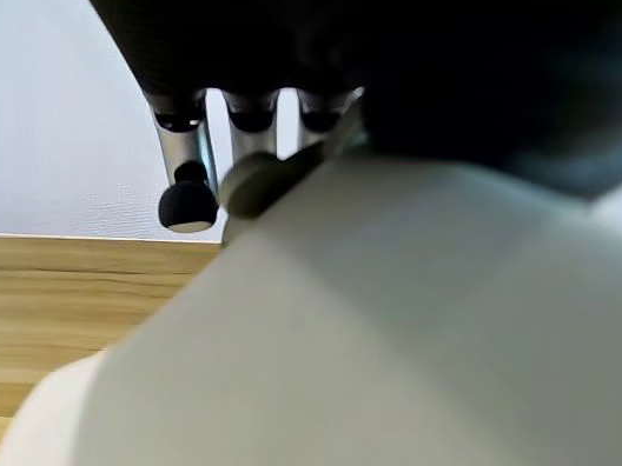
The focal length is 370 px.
Question: Tell me the distance from the camera to the spot at pixel (263, 400). Measure in mm.
Answer: 49 millimetres

Question: Which is farther away in this picture, the spot at pixel (61, 432) or the spot at pixel (41, 380)?
Answer: The spot at pixel (41, 380)

Question: distance camera the spot at pixel (190, 458)
Measure in mm.
Answer: 51 millimetres

Question: The spot at pixel (424, 361) is how far from the camera in mm?
Answer: 60 millimetres

Question: the depth at the spot at pixel (607, 339) in mm?
Answer: 55 millimetres

Question: Give me the range from the camera to the spot at pixel (542, 301). Measure in mm.
Answer: 60 millimetres

Question: Let me check the distance from the spot at pixel (190, 458) to the spot at pixel (61, 432). Measure in mm.
Answer: 37 millimetres

